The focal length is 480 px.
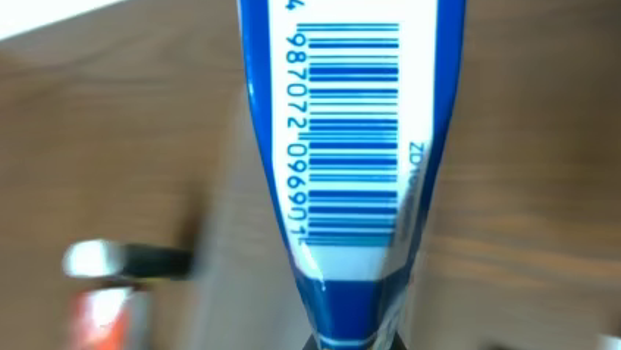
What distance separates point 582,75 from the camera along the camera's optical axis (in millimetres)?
332

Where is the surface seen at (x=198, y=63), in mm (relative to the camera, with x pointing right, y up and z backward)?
(-128, 129, -573)

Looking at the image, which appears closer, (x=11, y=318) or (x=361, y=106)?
(x=361, y=106)

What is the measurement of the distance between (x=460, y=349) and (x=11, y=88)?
813 millimetres

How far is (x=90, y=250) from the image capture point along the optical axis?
416 mm

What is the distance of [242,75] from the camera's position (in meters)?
0.528

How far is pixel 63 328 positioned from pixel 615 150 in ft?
2.030

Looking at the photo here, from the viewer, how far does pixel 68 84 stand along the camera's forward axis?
0.723 metres

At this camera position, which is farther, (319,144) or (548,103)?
(548,103)

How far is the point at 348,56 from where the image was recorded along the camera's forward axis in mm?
73

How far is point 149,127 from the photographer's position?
0.597 meters

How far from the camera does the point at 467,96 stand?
1.241ft

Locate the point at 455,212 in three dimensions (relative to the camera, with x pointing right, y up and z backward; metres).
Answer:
(0.113, -0.029, -0.361)

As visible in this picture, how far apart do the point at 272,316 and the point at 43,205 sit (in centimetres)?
42.7

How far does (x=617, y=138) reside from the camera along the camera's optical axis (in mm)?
309

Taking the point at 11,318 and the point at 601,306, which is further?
the point at 11,318

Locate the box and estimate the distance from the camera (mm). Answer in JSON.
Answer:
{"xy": [351, 119], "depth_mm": 74}

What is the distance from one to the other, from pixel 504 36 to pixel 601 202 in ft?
0.498
